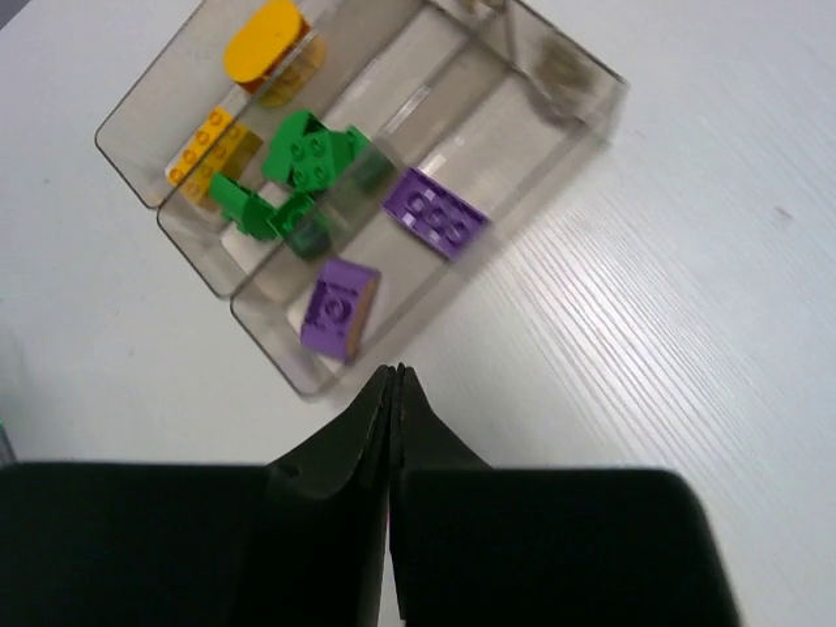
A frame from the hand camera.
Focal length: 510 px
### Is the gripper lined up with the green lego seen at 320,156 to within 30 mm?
No

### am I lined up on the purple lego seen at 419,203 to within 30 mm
No

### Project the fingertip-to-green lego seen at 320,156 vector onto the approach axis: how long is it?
187 mm

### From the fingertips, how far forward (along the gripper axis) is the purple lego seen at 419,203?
170 mm

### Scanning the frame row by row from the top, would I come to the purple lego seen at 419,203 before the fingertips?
Yes

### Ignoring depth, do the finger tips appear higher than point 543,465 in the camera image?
Yes

